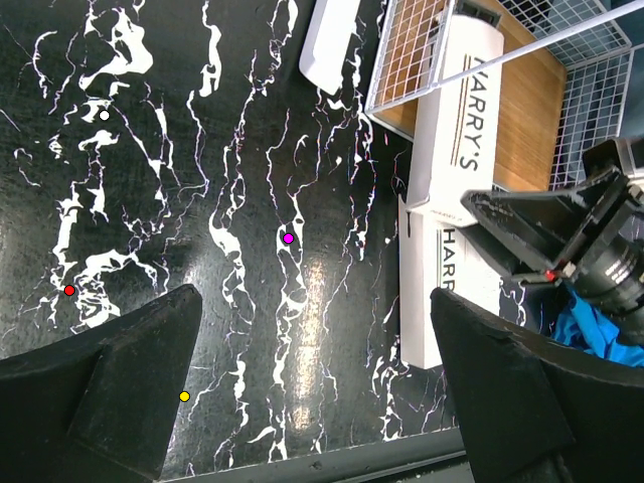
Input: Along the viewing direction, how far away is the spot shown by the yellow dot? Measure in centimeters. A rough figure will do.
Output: 28 centimeters or so.
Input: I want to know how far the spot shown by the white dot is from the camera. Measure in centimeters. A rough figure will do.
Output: It's about 25 centimeters away.
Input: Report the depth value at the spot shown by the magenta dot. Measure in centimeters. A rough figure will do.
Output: Around 32 centimeters.
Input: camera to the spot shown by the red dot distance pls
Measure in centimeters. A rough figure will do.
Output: It's 24 centimeters away.
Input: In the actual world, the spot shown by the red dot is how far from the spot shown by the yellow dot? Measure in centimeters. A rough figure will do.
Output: approx 11 centimeters
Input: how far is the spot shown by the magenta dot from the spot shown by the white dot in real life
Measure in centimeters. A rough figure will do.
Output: About 15 centimeters, straight-line.
